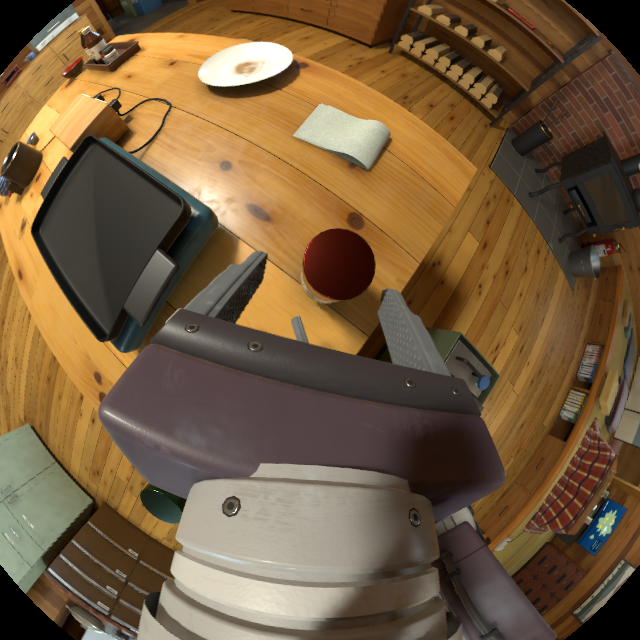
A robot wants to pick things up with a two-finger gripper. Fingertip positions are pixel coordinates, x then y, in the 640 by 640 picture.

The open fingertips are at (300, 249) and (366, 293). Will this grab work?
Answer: Yes

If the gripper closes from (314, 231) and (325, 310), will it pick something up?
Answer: Yes

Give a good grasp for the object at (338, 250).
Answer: [[305, 240], [364, 296]]

